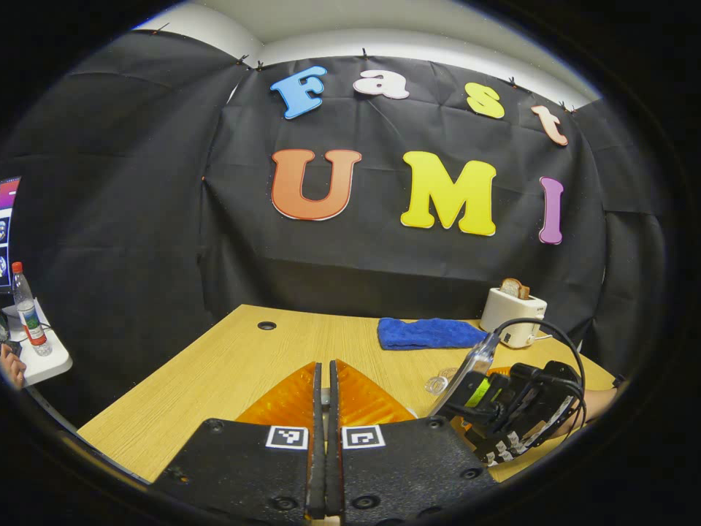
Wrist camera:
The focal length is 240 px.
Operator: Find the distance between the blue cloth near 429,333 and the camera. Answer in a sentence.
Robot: The blue cloth near 429,333 is at a depth of 574 millimetres.
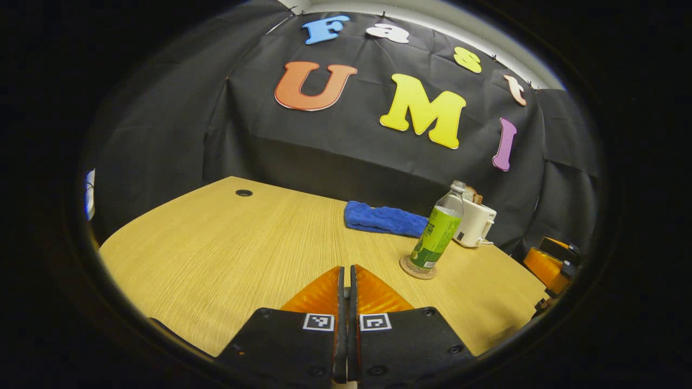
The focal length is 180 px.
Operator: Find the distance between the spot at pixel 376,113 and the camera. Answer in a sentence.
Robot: The spot at pixel 376,113 is at a depth of 552 millimetres.
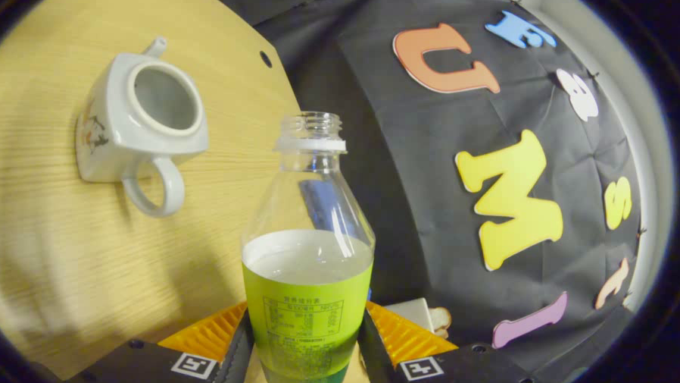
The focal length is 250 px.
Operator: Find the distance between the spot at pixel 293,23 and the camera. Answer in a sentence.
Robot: The spot at pixel 293,23 is at a depth of 668 millimetres.
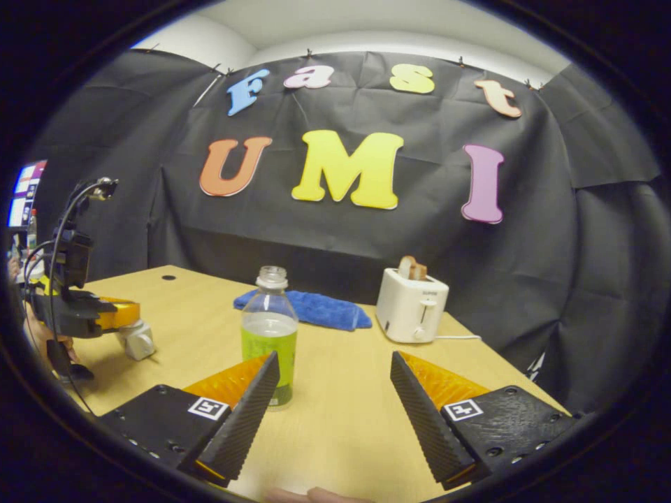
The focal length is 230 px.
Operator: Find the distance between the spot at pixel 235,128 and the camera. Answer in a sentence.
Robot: The spot at pixel 235,128 is at a depth of 798 millimetres.
